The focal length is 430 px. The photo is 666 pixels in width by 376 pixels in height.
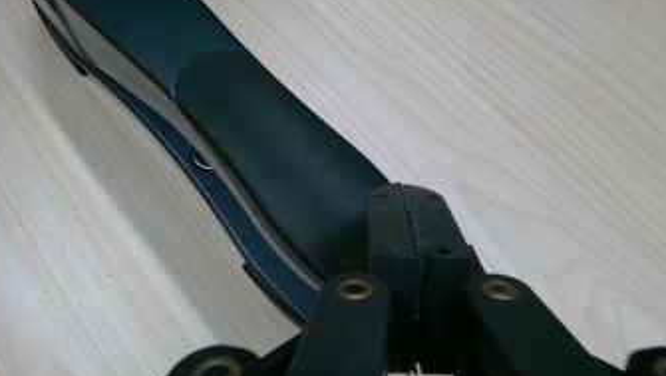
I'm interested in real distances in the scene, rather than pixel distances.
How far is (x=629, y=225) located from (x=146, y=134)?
0.776 ft

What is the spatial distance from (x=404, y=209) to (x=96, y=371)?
142mm

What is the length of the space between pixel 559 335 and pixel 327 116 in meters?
0.17

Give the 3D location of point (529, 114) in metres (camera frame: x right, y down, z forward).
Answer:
(0.106, -0.039, 0.225)

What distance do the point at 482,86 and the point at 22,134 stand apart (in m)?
0.23

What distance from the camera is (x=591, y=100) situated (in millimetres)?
230

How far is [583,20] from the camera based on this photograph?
10.06 inches

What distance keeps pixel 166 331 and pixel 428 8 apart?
218 mm

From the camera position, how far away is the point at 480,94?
229 mm

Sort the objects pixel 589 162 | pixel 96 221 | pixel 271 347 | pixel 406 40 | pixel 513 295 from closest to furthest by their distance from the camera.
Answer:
1. pixel 513 295
2. pixel 271 347
3. pixel 96 221
4. pixel 589 162
5. pixel 406 40

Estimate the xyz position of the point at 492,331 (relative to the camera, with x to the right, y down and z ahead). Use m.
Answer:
(0.023, 0.021, 0.061)

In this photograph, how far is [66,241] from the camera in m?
0.19

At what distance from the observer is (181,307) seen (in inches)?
7.02

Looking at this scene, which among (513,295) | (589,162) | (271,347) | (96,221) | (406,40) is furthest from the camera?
(406,40)

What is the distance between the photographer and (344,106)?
0.730 ft

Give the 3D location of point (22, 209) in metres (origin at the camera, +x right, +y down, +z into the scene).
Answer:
(-0.133, 0.010, 0.194)

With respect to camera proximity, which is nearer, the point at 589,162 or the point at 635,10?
the point at 589,162

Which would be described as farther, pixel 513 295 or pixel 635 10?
pixel 635 10

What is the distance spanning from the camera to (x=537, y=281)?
0.19 metres

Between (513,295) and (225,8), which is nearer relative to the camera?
(513,295)

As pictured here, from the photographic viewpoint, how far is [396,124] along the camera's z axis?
219 mm

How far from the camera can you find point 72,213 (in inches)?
7.64

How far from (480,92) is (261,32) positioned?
12.4cm
